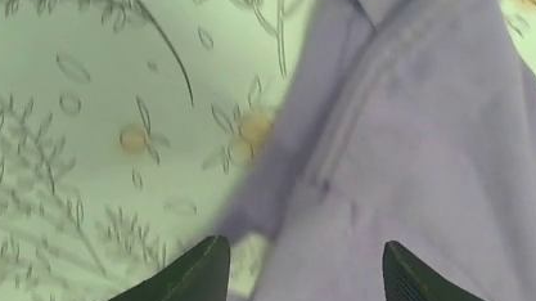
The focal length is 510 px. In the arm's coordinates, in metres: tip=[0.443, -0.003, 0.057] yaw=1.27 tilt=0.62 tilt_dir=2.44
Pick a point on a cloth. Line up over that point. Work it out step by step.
Cloth: at (417, 136)
Spot straight below the gripper: (274, 207)
Gap right in the image ≈ 0.056 m
Gap up in the image ≈ 0.024 m
Image right, in the arm's axes = (cos(yaw), sin(yaw)) = (cos(1.27), sin(1.27)) = (0.296, 0.955)
Image up, in the arm's axes = (-sin(yaw), cos(yaw)) = (-0.955, 0.296)
Move = gap right * image right + gap up * image up = 0.056 * (0.296, 0.955) + 0.024 * (-0.955, 0.296) = (-0.006, 0.061) m
Target = tip + move = (0.443, -0.003) + (-0.006, 0.061) = (0.437, 0.058) m
Distance to move = sqrt((-0.006)^2 + 0.061^2) = 0.061 m
Lined up before moving (within 0.02 m)? 0.061 >= 0.02, so no
